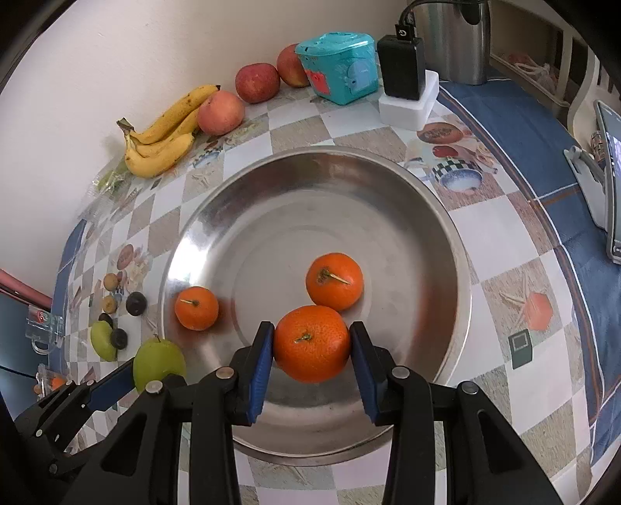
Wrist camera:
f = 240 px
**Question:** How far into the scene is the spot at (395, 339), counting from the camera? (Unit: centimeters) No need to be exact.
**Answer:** 14 centimeters.

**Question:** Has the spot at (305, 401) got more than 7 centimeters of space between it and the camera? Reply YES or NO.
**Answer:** YES.

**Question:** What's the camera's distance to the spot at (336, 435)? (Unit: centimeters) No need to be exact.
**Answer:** 12 centimeters.

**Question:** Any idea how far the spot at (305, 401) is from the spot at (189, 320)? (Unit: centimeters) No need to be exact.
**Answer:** 11 centimeters.

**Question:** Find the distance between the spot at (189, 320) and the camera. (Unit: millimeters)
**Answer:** 168 millimeters.

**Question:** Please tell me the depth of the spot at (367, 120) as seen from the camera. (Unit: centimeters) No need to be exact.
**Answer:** 23 centimeters.

